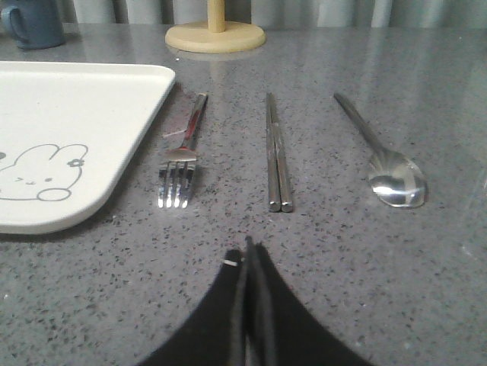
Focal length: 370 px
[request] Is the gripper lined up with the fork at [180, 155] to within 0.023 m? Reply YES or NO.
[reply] NO
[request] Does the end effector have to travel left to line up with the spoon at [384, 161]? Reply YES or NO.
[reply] NO
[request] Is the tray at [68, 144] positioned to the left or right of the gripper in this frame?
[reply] left
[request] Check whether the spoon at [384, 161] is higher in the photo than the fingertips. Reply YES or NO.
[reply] YES
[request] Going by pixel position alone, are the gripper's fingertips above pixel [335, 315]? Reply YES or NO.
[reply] YES
